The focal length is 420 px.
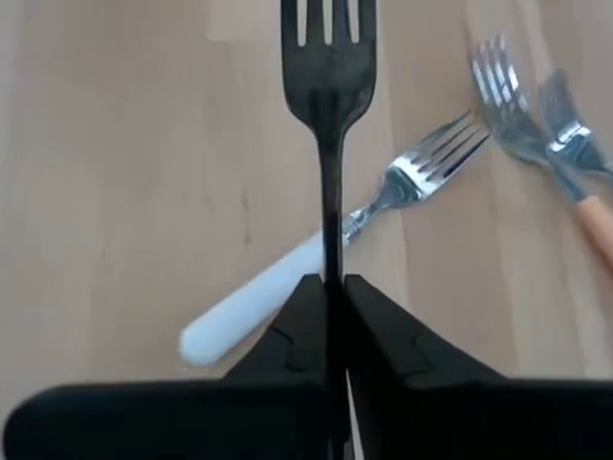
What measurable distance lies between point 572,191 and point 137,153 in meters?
0.21

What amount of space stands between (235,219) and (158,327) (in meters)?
0.06

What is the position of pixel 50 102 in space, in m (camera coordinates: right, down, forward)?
(-0.121, -0.060, 0.188)

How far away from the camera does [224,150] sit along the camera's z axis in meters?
0.19

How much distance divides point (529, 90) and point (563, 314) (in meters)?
0.12

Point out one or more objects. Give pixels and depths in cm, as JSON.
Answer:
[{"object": "dark fork", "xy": [328, 77], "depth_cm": 9.4}, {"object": "white-handled fork", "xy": [250, 313], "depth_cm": 17.5}]

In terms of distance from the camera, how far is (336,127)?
95 millimetres

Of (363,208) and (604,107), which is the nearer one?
(363,208)

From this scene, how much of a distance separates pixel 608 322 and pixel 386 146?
0.13 metres

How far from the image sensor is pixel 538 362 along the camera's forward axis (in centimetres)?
19.0

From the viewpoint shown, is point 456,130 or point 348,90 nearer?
point 348,90

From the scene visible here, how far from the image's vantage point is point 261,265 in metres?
0.18

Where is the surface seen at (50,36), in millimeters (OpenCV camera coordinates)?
(-126, -95, 196)

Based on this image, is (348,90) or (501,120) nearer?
(348,90)

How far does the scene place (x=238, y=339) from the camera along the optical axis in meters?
0.17

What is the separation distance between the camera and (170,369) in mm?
168

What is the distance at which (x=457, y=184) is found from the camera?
20.6 centimetres

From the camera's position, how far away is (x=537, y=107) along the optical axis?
22.2 cm
